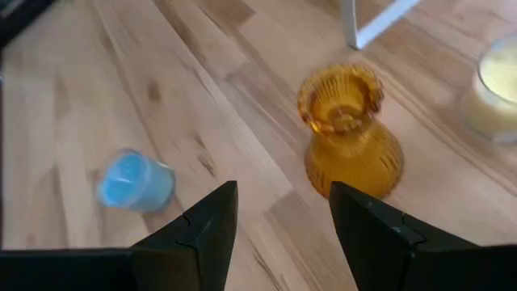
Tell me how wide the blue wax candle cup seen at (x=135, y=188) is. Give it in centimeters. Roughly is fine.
6 cm

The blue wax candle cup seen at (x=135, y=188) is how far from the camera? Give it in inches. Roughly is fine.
9 in

